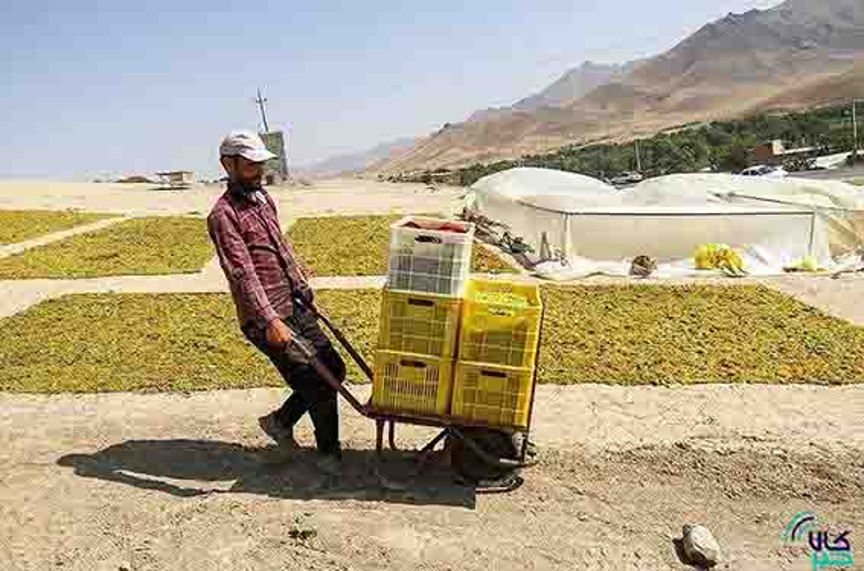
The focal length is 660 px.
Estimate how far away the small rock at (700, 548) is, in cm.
400.0
